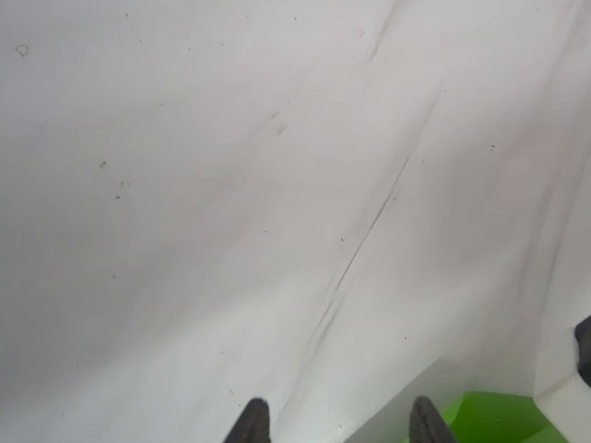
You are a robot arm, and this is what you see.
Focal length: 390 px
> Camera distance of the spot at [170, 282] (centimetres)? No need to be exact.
roughly 17 cm
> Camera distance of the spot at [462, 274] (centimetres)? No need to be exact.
roughly 22 cm
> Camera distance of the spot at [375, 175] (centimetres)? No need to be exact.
roughly 21 cm
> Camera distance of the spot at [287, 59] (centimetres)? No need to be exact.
roughly 20 cm
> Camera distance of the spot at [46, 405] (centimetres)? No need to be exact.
roughly 16 cm
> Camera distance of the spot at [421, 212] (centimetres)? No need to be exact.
roughly 22 cm
